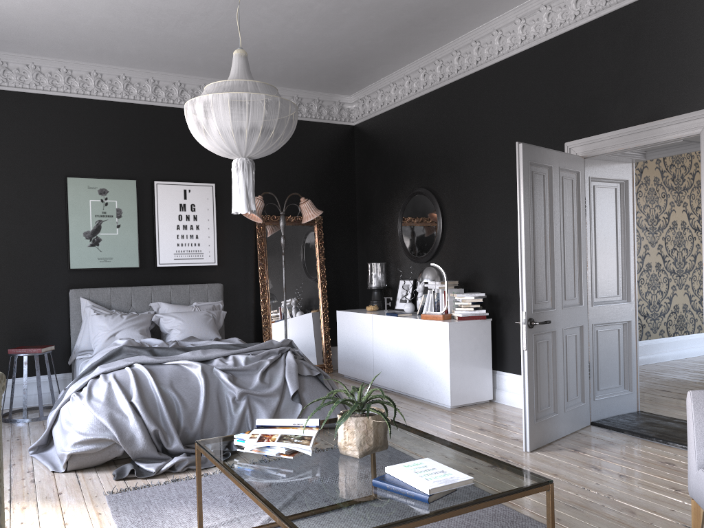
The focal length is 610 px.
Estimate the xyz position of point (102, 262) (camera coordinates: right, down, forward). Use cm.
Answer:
(-294, -16, 718)

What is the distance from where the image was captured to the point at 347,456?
9.46ft

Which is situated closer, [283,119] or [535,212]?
[283,119]

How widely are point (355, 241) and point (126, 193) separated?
322 cm

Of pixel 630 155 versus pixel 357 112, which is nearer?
pixel 630 155

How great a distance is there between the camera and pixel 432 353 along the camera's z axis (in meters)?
6.31

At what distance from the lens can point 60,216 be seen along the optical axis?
7009 mm

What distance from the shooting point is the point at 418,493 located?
2316 millimetres

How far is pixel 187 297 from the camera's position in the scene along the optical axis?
297 inches

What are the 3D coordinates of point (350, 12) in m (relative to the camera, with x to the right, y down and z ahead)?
(-0.01, -2.54, 5.85)

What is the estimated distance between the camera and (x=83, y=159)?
7.13m

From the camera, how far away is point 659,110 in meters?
4.73

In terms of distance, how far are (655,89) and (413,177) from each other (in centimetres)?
330

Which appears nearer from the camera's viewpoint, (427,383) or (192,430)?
(192,430)

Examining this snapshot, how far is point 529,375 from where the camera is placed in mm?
4667

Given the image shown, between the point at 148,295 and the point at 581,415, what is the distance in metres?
4.98

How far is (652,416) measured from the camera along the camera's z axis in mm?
5553

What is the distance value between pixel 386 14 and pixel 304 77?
2.10 metres

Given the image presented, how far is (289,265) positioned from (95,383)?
3753mm

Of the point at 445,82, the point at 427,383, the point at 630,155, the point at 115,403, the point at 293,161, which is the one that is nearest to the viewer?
the point at 115,403

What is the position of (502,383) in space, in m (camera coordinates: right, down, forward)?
(1.56, 1.11, 6.33)

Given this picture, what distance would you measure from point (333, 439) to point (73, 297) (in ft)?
16.1

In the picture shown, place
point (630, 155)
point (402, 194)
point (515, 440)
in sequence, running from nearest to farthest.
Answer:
point (515, 440), point (630, 155), point (402, 194)
